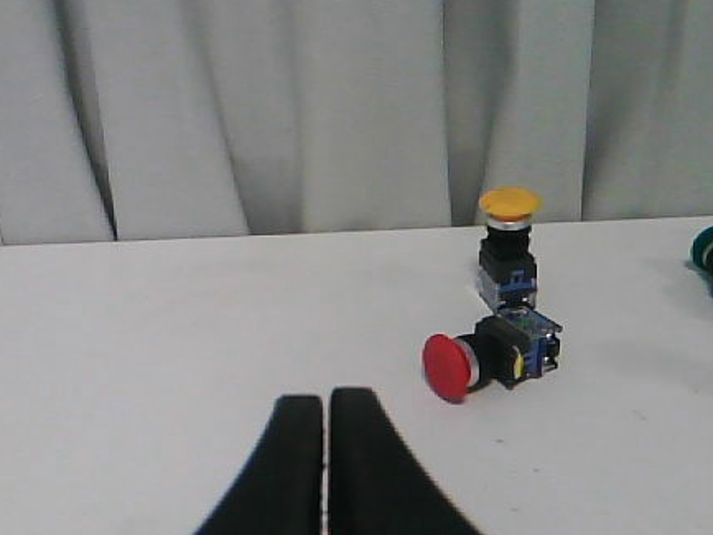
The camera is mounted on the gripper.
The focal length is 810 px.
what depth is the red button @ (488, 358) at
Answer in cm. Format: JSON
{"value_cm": 46.1}
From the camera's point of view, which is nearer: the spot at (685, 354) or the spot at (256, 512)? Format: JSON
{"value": "spot at (256, 512)"}
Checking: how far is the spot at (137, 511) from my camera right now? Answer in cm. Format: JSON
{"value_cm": 40.3}
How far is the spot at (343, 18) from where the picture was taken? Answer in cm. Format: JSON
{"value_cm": 58.7}
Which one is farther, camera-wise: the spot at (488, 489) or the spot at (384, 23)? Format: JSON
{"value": "spot at (384, 23)"}
